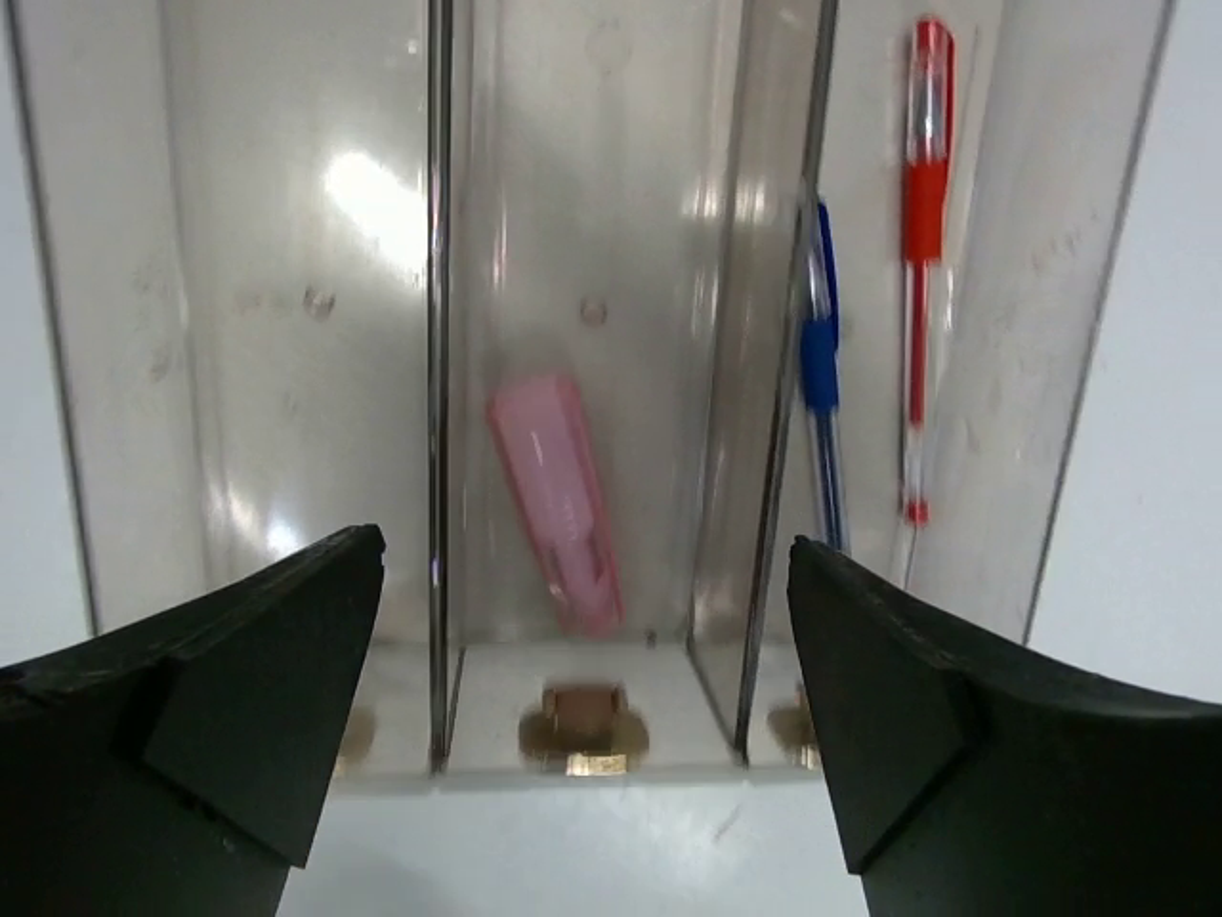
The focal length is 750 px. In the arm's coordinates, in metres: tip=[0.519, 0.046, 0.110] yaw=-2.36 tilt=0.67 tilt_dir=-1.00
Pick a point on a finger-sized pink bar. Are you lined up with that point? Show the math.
Finger-sized pink bar: pixel (554, 501)
Where the gripper would land, going straight down: (549, 460)
Gap right in the image ≈ 0.001 m
Gap up in the image ≈ -0.013 m
Image right, in the arm's axes = (cos(yaw), sin(yaw)) = (cos(-2.36), sin(-2.36)) = (-0.710, -0.704)
Image up, in the arm's axes = (-sin(yaw), cos(yaw)) = (0.704, -0.710)
Move = gap right × image right + gap up × image up = 0.001 × (-0.710, -0.704) + (-0.013) × (0.704, -0.710) = (-0.010, 0.009) m
Target = tip + move = (0.519, 0.046) + (-0.010, 0.009) = (0.509, 0.055) m
Distance to move = √((-0.010)² + 0.009²) = 0.013 m
Lined up (within 0.02 m)? 0.013 < 0.02, so yes
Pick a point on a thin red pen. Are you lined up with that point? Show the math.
Thin red pen: pixel (925, 230)
Where the gripper would land, going straight down: (549, 460)
Gap right in the image ≈ 0.113 m
Gap up in the image ≈ 0.068 m
Image right, in the arm's axes = (cos(yaw), sin(yaw)) = (cos(-2.36), sin(-2.36)) = (-0.710, -0.704)
Image up, in the arm's axes = (-sin(yaw), cos(yaw)) = (0.704, -0.710)
Move = gap right × image right + gap up × image up = 0.113 × (-0.710, -0.704) + 0.068 × (0.704, -0.710) = (-0.032, -0.128) m
Target = tip + move = (0.519, 0.046) + (-0.032, -0.128) = (0.487, -0.082) m
Distance to move = √((-0.032)² + (-0.128)²) = 0.132 m
Lined up (within 0.02 m)? 0.132 ≥ 0.02, so no
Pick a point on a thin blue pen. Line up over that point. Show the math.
Thin blue pen: pixel (820, 363)
Where the gripper would land, going straight down: (549, 460)
Gap right in the image ≈ 0.083 m
Gap up in the image ≈ 0.028 m
Image right, in the arm's axes = (cos(yaw), sin(yaw)) = (cos(-2.36), sin(-2.36)) = (-0.710, -0.704)
Image up, in the arm's axes = (-sin(yaw), cos(yaw)) = (0.704, -0.710)
Move = gap right × image right + gap up × image up = 0.083 × (-0.710, -0.704) + 0.028 × (0.704, -0.710) = (-0.039, -0.078) m
Target = tip + move = (0.519, 0.046) + (-0.039, -0.078) = (0.480, -0.032) m
Distance to move = √((-0.039)² + (-0.078)²) = 0.087 m
Already lined up (within 0.02 m)? 0.087 ≥ 0.02, so no
